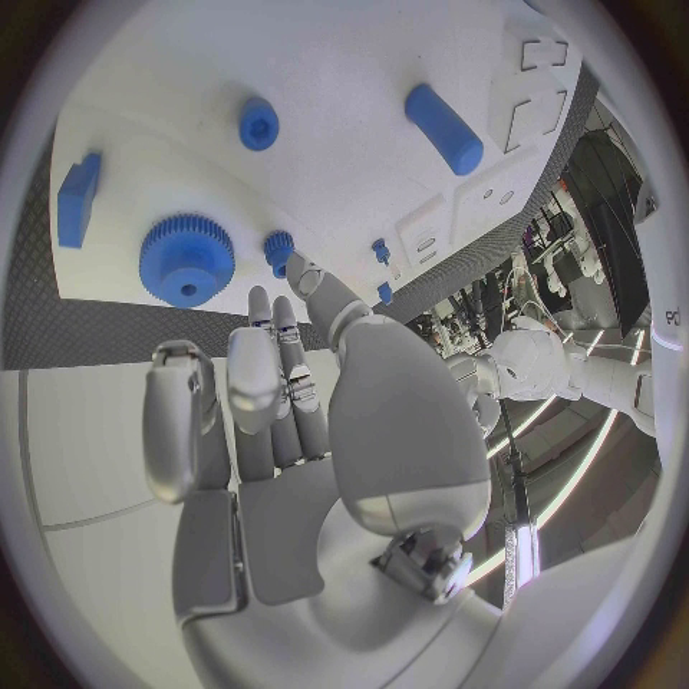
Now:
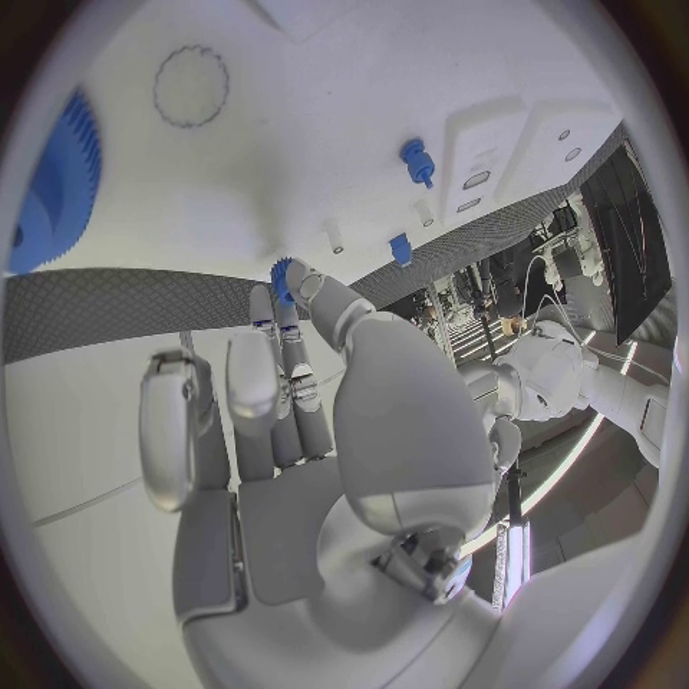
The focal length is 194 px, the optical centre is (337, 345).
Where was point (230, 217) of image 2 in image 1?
[282, 289]
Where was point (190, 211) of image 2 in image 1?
[263, 287]
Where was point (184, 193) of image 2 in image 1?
[262, 279]
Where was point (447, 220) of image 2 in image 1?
[415, 269]
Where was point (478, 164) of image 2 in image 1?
[423, 237]
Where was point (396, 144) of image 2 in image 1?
[368, 243]
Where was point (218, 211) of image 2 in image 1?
[277, 286]
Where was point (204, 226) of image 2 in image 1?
[268, 293]
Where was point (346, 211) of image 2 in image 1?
[345, 278]
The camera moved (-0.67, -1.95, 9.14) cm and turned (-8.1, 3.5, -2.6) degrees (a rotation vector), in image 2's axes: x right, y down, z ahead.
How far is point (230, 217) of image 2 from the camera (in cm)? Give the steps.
Match in image 1: (282, 289)
Lens distortion: too large to triangulate
Depth ≈ 8.6 cm
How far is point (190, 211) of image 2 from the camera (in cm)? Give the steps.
Match in image 1: (263, 287)
Lens distortion: too large to triangulate
Depth ≈ 6.9 cm
